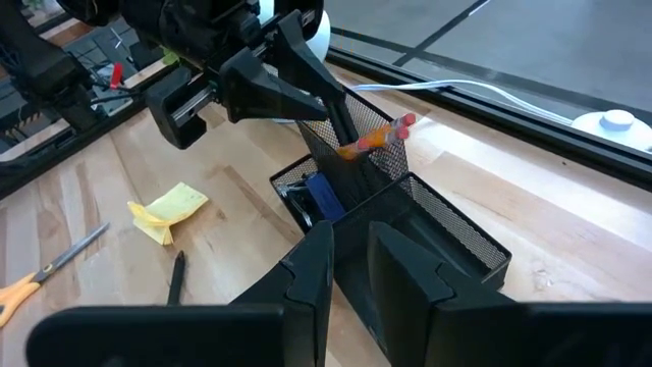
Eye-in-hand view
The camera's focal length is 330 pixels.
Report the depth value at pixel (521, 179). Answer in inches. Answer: 12.0 inches from the camera.
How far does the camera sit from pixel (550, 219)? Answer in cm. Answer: I'd say 27.2 centimetres.
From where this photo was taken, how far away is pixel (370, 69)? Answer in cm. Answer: About 46.5 centimetres.
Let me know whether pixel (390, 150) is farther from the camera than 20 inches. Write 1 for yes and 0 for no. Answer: 0
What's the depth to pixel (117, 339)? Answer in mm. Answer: The camera is 34 millimetres from pixel (117, 339).
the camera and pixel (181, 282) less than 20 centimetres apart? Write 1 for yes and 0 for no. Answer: 0
